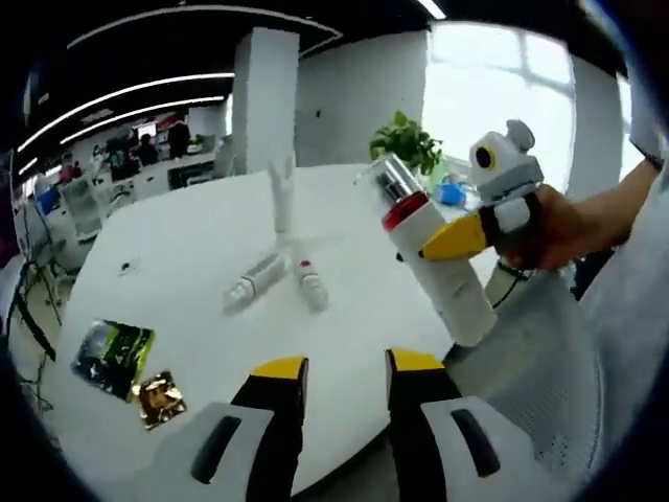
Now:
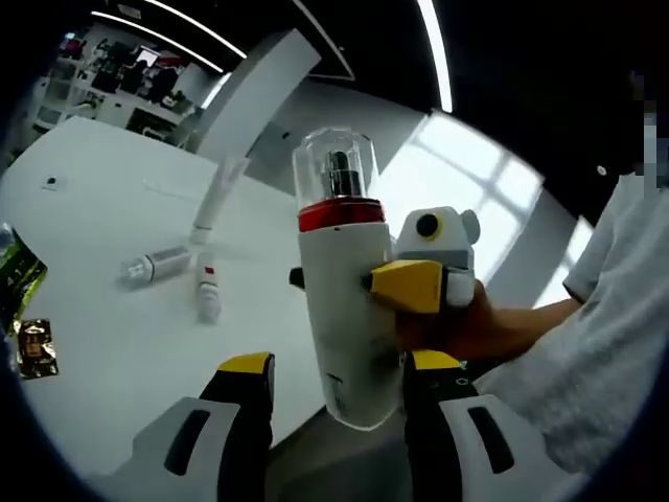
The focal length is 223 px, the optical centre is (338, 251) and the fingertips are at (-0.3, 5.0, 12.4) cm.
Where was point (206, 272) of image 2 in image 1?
[303, 266]
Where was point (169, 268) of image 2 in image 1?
[268, 277]
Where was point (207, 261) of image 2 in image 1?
[301, 256]
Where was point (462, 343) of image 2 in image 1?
[557, 248]
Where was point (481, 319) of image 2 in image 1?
[564, 221]
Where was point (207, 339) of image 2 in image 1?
[323, 324]
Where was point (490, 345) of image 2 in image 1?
[588, 240]
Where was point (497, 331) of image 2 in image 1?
[586, 225]
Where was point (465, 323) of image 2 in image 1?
[550, 230]
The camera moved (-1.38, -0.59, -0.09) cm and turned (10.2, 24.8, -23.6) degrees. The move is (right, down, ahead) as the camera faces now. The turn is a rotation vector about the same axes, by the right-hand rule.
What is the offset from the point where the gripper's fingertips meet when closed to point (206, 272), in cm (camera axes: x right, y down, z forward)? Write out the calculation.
In image 1: (303, 266)
Lens distortion: too large to triangulate
Depth by eye: about 27.8 cm
Right of the camera: about -19.0 cm
Down from the camera: about 3.0 cm
From the fingertips = (right, down, depth) - fingertips = (-19.0, 3.0, 27.8) - (-0.3, 5.0, 12.4) = (-18.7, -2.0, 15.4) cm
Between the fingers? no
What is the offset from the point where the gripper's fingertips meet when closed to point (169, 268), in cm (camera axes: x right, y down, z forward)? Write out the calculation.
In image 1: (268, 277)
Lens distortion: too large to triangulate
Depth by eye: about 24.5 cm
Right of the camera: about -23.7 cm
Down from the camera: about 2.4 cm
From the fingertips = (right, down, depth) - fingertips = (-23.7, 2.4, 24.5) - (-0.3, 5.0, 12.4) = (-23.4, -2.6, 12.1) cm
Between the fingers? no
